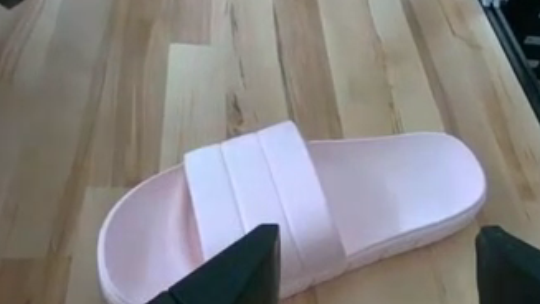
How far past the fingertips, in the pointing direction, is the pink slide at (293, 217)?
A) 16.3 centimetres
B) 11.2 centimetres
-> A)
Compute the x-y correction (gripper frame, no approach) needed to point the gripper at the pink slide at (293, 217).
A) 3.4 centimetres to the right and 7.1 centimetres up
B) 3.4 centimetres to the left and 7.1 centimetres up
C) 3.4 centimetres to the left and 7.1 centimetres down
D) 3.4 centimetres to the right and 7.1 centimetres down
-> C)
